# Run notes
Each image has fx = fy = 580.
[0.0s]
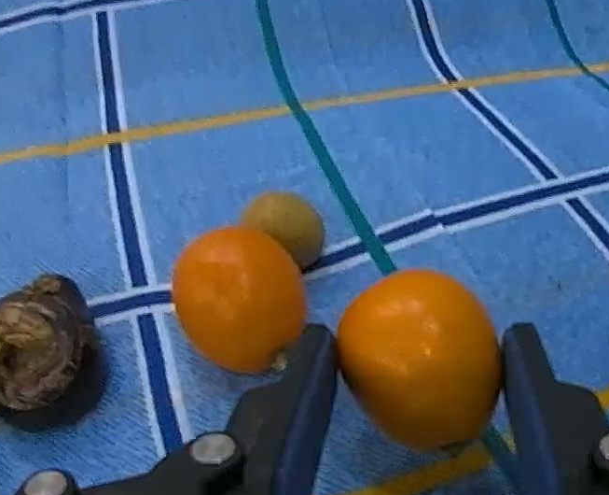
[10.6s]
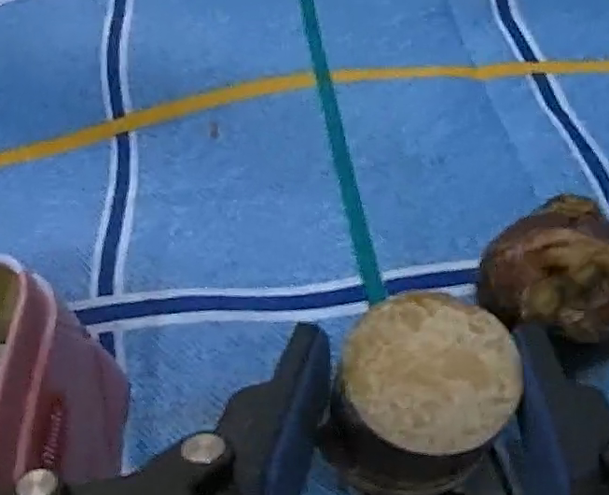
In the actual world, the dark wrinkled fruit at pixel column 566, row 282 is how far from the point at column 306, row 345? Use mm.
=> Between the dark wrinkled fruit at pixel column 566, row 282 and the point at column 306, row 345, the distance is 59 mm.
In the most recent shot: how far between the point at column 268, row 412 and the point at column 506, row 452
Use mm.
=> The 3D distance between the point at column 268, row 412 and the point at column 506, row 452 comes to 61 mm.
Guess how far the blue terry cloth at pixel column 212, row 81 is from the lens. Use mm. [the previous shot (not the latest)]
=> The camera sees the blue terry cloth at pixel column 212, row 81 at a depth of 242 mm.
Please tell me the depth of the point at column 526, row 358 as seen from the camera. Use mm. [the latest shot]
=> Measured from the camera, the point at column 526, row 358 is 99 mm away.
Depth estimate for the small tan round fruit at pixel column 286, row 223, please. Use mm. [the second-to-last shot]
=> The depth of the small tan round fruit at pixel column 286, row 223 is 173 mm.
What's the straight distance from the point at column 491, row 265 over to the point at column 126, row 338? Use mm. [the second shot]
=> In the real scene, the point at column 491, row 265 and the point at column 126, row 338 are separated by 99 mm, point to point.
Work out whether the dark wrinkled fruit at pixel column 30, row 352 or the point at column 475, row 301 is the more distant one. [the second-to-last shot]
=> Of the dark wrinkled fruit at pixel column 30, row 352 and the point at column 475, row 301, the one farther from the camera is the dark wrinkled fruit at pixel column 30, row 352.
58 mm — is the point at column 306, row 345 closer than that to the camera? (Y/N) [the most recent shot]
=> N
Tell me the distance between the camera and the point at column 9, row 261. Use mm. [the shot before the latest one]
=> The point at column 9, row 261 is at a depth of 188 mm.
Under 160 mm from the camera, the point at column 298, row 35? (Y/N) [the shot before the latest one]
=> N
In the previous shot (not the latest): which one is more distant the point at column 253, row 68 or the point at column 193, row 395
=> Depth comparison of the point at column 253, row 68 and the point at column 193, row 395: the farther is the point at column 253, row 68.
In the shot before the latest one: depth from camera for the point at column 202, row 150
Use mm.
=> Measured from the camera, the point at column 202, row 150 is 219 mm away.
